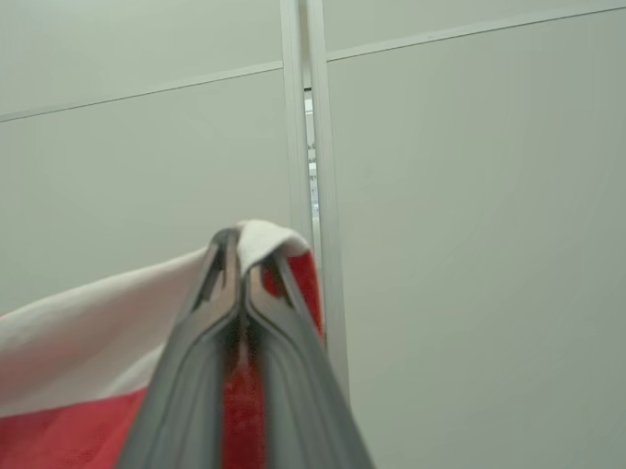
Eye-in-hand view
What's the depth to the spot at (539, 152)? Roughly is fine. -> Approximately 62 centimetres
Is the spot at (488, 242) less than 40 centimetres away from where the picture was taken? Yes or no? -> No
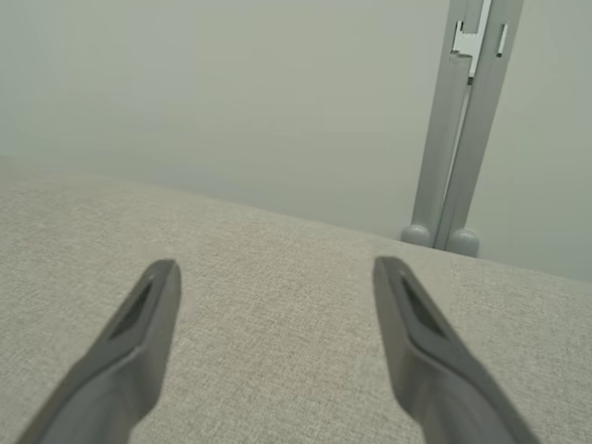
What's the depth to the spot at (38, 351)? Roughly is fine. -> Approximately 23 centimetres
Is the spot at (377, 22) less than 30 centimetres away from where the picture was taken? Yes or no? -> No
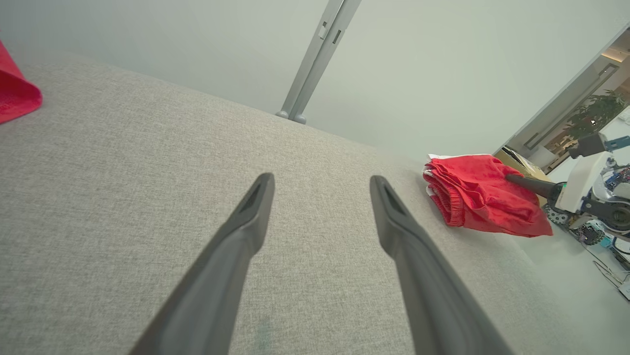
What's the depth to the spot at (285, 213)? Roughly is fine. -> Approximately 23 centimetres
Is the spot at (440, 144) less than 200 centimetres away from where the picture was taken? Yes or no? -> Yes
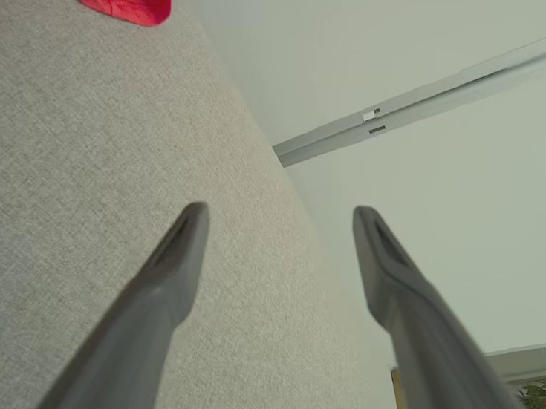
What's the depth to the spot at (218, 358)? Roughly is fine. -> Approximately 22 centimetres
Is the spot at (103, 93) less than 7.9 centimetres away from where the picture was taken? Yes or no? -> No
